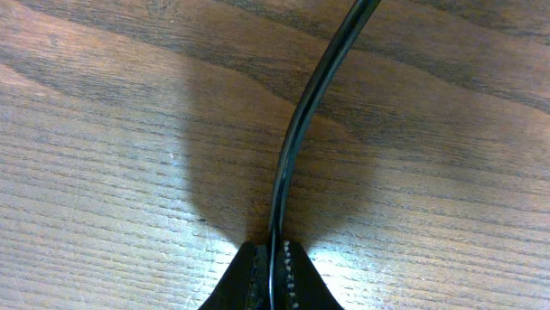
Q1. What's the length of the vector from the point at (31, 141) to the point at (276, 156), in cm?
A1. 7.4 centimeters

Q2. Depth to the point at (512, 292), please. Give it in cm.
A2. 9.6 centimeters

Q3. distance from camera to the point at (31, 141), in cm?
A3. 8.7 centimeters

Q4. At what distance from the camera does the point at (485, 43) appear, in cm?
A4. 7.3 centimeters

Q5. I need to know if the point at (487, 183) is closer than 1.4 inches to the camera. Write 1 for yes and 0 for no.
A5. 0

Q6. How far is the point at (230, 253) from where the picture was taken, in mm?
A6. 96 millimeters

